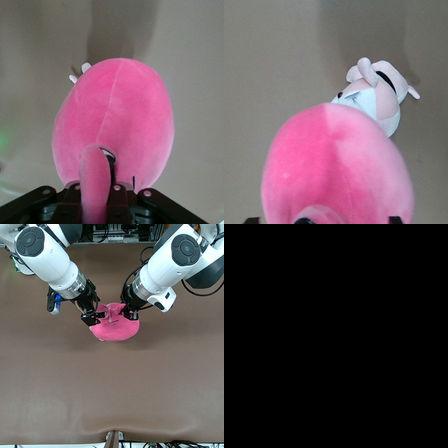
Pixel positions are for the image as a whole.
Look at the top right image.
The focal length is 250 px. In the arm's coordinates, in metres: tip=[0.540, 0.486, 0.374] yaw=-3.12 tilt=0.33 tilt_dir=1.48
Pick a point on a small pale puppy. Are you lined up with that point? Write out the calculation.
Small pale puppy: pixel (375, 94)
Where the gripper would land: (339, 84)
Gap right in the image ≈ 0.057 m
Gap up in the image ≈ 0.021 m, ignoring height (the point only appears below the landing spot because of the viewpoint)
Image right, in the arm's axes = (cos(yaw), sin(yaw)) = (cos(-3.12), sin(-3.12)) = (-1.000, -0.022)
Image up, in the arm's axes = (-sin(yaw), cos(yaw)) = (0.022, -1.000)
Move = gap right × image right + gap up × image up = 0.057 × (-1.000, -0.022) + 0.021 × (0.022, -1.000) = (-0.057, -0.022) m
New position = tip + move = (0.540, 0.486) + (-0.057, -0.022) = (0.483, 0.464) m
Length of the move = √((-0.057)² + (-0.022)²) = 0.061 m
Lined up (within 0.02 m)? 0.061 ≥ 0.02, so no
